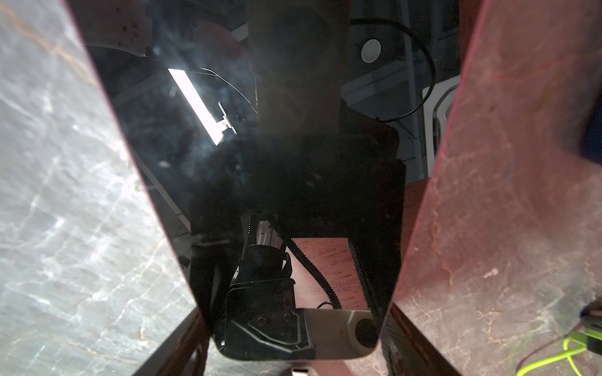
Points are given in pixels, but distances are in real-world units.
Q: distance between pixel (531, 70) and pixel (428, 373)?
7.7 cm
From this vantage point, how far off is pixel (428, 373)?
6.2 cm
Figure out whether pixel (86, 351) or pixel (531, 70) is nearer the camera.
pixel (531, 70)
Tell me: pixel (102, 182) or pixel (124, 349), which is nearer the camera?
pixel (102, 182)
For my depth test, please say which of pixel (470, 243) and pixel (514, 326) is the farther object.
pixel (514, 326)
What's the straight distance from pixel (470, 243) over to pixel (102, 182)?
12.3 cm
